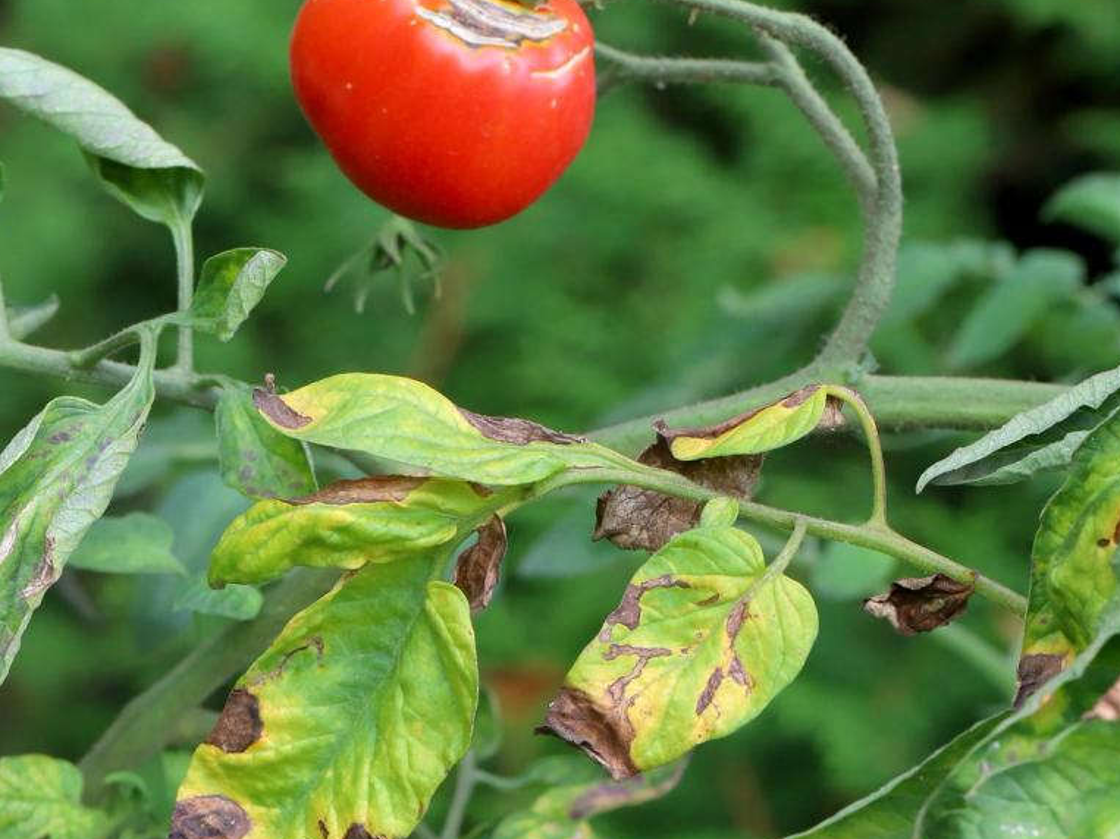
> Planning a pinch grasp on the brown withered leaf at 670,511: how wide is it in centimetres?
1.7
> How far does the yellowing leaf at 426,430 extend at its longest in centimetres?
6.5
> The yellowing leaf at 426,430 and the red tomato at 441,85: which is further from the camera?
red tomato
